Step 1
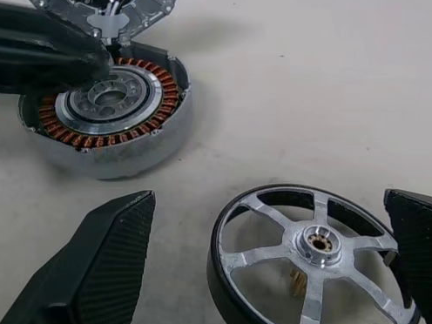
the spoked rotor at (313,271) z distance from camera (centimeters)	12
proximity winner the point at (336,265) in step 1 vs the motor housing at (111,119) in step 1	point at (336,265) in step 1
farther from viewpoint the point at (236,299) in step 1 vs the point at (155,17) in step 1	point at (155,17) in step 1
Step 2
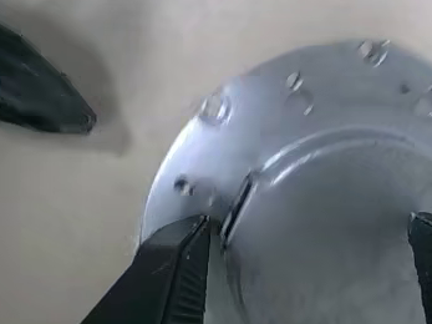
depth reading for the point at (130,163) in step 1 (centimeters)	17
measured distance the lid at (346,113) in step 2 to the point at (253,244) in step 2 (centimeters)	3
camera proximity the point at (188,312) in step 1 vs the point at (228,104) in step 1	point at (188,312) in step 1
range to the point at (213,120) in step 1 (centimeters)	21
